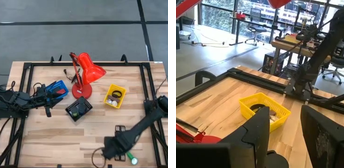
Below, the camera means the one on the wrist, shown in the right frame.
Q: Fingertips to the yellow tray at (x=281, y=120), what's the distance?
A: About 385 mm.
